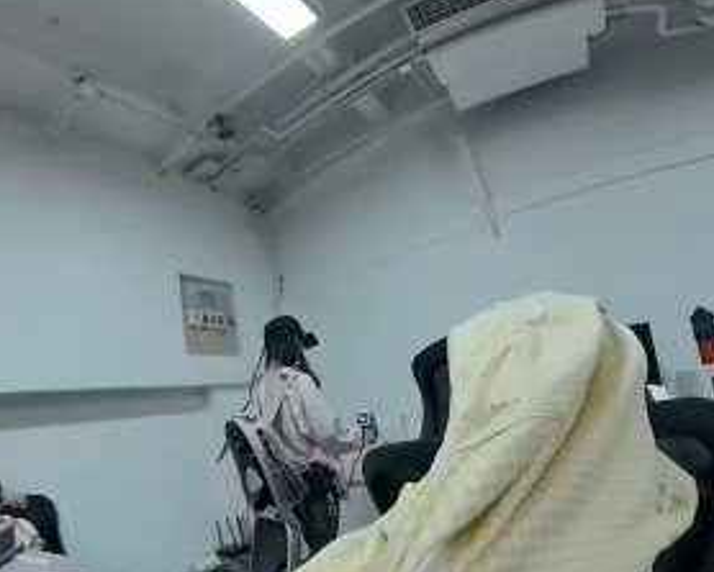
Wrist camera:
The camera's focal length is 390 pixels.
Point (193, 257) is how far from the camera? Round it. approx. 278 cm
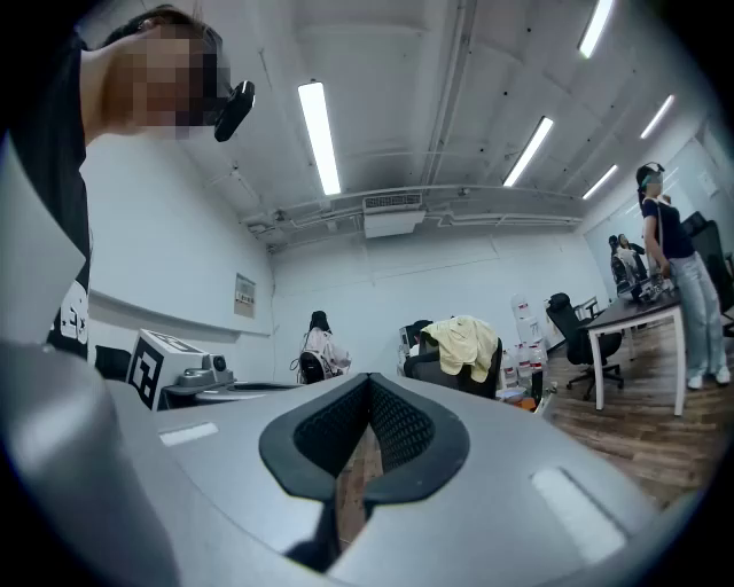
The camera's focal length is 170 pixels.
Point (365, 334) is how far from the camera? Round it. approx. 269 cm
